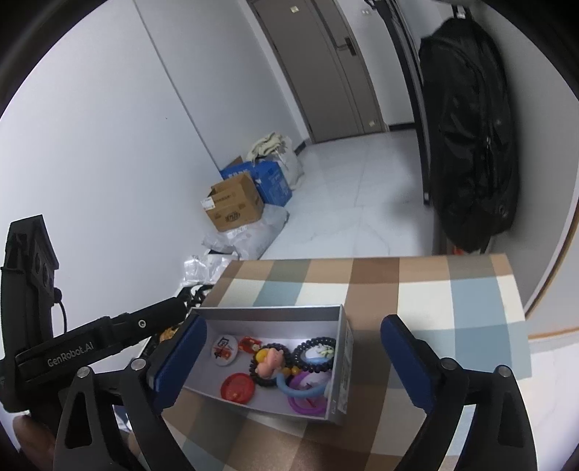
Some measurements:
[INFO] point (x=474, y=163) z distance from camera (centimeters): 25.5
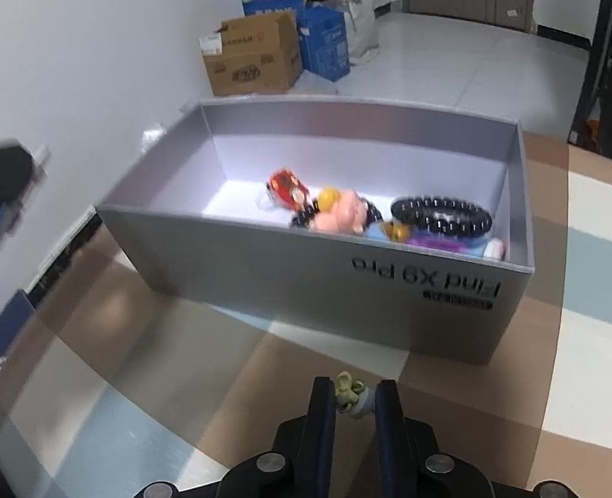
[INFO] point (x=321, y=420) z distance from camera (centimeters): 9.0
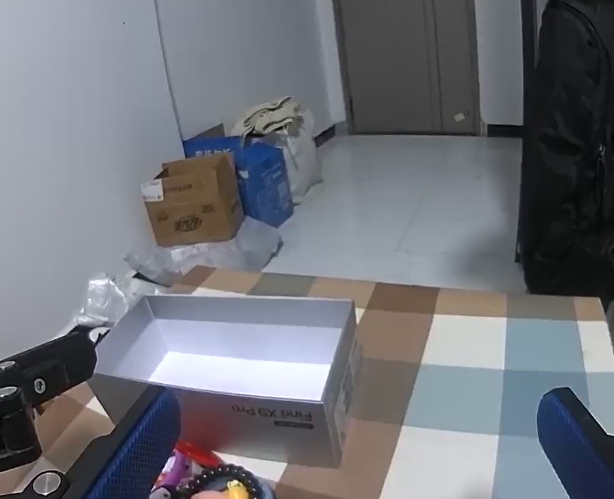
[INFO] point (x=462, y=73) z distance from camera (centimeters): 217.7
